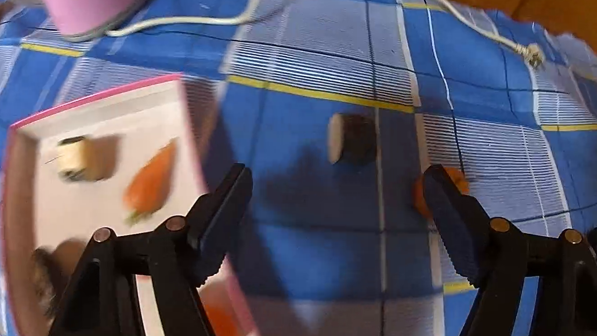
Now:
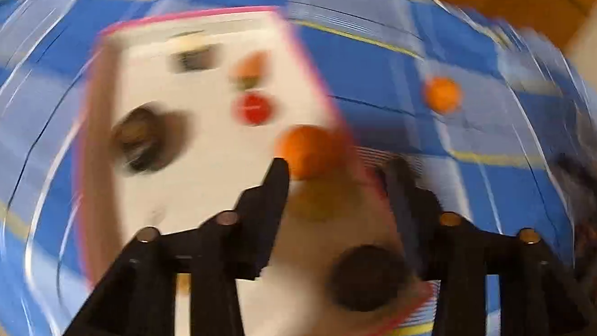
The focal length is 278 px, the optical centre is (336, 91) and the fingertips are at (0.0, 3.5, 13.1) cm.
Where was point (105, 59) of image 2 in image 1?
[14, 162]
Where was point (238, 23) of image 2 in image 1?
[139, 102]
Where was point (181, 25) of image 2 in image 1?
[75, 115]
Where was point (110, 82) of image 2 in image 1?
[24, 190]
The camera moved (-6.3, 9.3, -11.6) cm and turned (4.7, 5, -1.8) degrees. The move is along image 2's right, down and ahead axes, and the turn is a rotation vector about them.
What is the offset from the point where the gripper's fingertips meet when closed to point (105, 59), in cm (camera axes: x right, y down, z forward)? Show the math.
In image 1: (14, 162)
Lens distortion: too large to triangulate
Estimated depth ≈ 18.6 cm
Right of the camera ≈ -21.0 cm
Down from the camera ≈ -3.0 cm
From the fingertips = (right, down, depth) - fingertips = (-21.0, -3.0, 18.6) - (0.0, 3.5, 13.1) = (-21.0, -6.5, 5.5) cm
Would closing now pinch that exact spot? no
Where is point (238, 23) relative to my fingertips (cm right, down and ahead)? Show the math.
In image 1: (139, 102)
Lens distortion: too large to triangulate
Estimated depth ≈ 27.6 cm
Right of the camera ≈ -10.4 cm
Down from the camera ≈ -7.2 cm
From the fingertips = (right, down, depth) - fingertips = (-10.4, -7.2, 27.6) - (0.0, 3.5, 13.1) = (-10.4, -10.7, 14.5) cm
Would closing now pinch that exact spot? no
